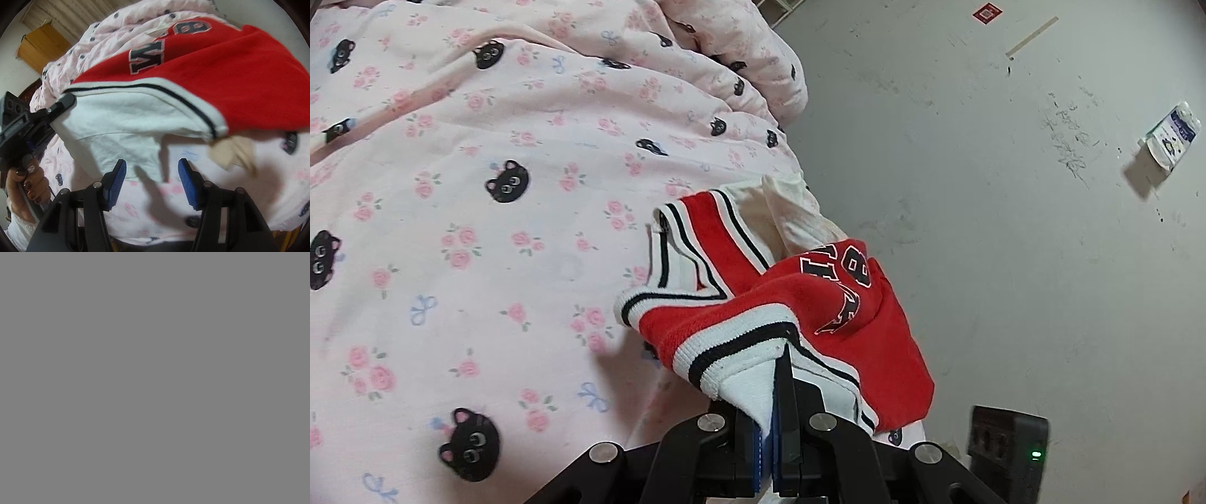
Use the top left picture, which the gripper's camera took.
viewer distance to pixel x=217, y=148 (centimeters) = 10.8
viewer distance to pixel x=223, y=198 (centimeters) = 5.8
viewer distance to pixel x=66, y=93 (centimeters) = 12.9
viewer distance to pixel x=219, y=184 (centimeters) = 9.8
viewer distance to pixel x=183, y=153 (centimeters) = 12.8
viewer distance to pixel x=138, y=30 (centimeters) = 31.2
